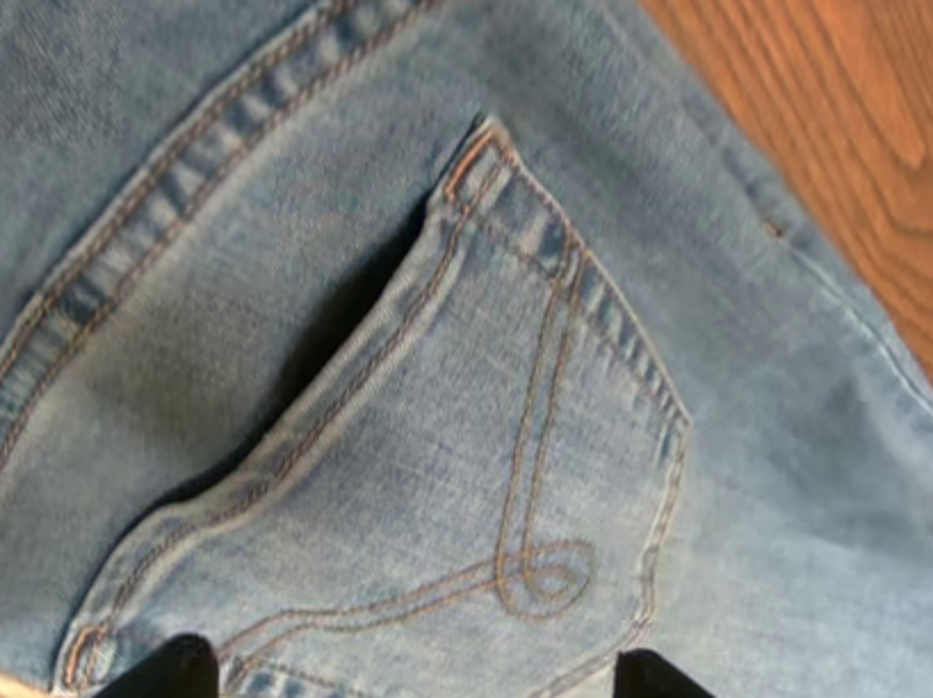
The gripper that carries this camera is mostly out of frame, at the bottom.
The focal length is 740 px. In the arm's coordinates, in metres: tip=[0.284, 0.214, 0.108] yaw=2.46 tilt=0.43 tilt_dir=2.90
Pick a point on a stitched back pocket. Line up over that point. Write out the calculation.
Stitched back pocket: at (464, 502)
Going straight down, the gripper lands at: (249, 424)
Error right in the image ≈ 0.066 m
Error up in the image ≈ -0.033 m
Image right, in the arm's axes = (cos(yaw), sin(yaw)) = (cos(2.46), sin(2.46)) = (-0.777, 0.630)
Image up, in the arm's axes = (-sin(yaw), cos(yaw)) = (-0.630, -0.777)
Move = error right × image right + error up × image up = 0.066 × (-0.777, 0.630) + (-0.033) × (-0.630, -0.777) = (-0.030, 0.067) m
New position = tip + move = (0.284, 0.214) + (-0.030, 0.067) = (0.254, 0.281) m
Length of the move = √((-0.030)² + 0.067²) = 0.073 m
Lined up before the move (within 0.02 m)? 0.073 ≥ 0.02, so no
